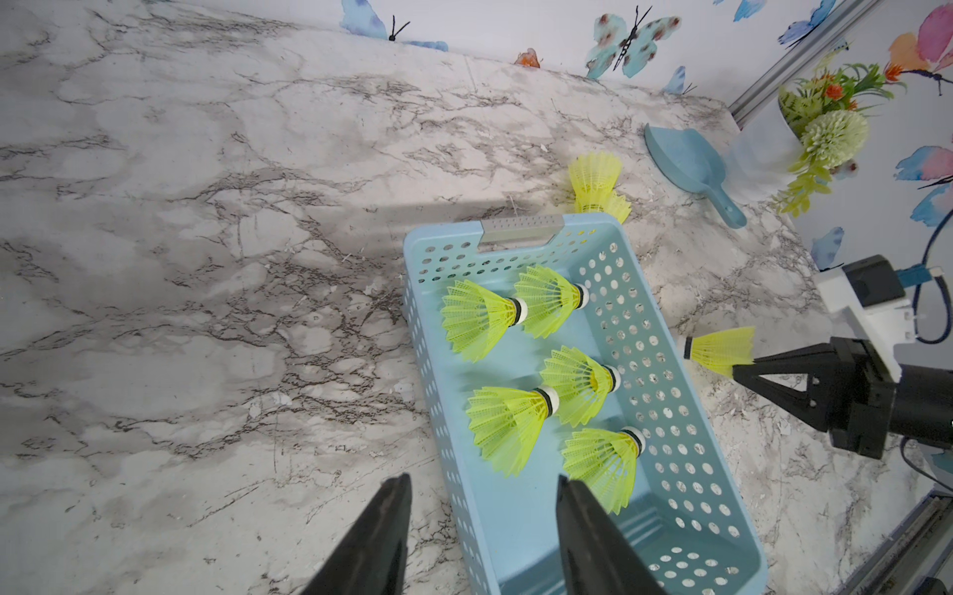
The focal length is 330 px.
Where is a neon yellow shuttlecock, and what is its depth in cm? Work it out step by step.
Pixel: (508, 414)
Opposite edges: (469, 398), (537, 437)
Apparent size = sqrt((537 - 469)^2 + (437 - 398)^2) = 78 px
Real size ≈ 6.1 cm
Depth = focal length * real size / apparent size = 330 * 6.1 / 78 = 25.8 cm
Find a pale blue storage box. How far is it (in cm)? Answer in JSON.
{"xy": [686, 525], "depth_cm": 28.7}
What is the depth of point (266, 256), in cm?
27.5
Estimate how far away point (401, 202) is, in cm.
33.9
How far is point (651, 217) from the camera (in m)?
0.474
